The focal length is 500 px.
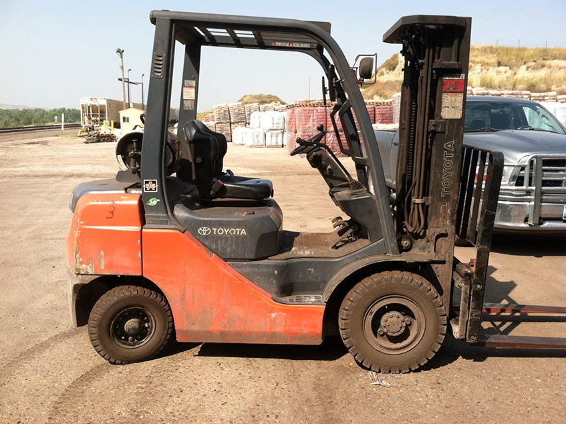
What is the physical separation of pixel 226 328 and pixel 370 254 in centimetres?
126

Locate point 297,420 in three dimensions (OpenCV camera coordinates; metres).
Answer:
(0.09, 1.40, 3.36)

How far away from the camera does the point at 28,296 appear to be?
18.5ft

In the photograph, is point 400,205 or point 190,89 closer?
point 400,205

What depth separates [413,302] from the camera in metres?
3.86

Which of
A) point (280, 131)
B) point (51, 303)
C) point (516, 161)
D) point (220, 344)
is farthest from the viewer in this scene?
point (280, 131)

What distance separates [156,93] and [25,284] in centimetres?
366

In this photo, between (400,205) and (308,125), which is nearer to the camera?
(400,205)

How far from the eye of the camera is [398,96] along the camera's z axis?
21053mm

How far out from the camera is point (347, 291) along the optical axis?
160 inches

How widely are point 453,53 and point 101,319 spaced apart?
11.1 ft

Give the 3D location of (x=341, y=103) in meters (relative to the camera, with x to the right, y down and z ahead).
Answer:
(0.49, -0.92, 4.25)

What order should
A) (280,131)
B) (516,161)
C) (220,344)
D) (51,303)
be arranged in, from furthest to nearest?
1. (280,131)
2. (516,161)
3. (51,303)
4. (220,344)

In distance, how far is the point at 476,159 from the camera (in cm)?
403

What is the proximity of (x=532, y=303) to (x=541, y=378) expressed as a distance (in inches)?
72.5

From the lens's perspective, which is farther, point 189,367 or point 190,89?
point 190,89

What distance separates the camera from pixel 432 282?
4.11m

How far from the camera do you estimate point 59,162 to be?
2036cm

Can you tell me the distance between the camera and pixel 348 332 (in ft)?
12.7

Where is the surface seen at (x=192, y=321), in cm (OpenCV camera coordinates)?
(-70, 85, 391)

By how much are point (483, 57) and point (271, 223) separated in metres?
45.7

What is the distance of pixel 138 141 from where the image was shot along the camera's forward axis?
13.8 feet

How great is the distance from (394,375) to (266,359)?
1.06 metres
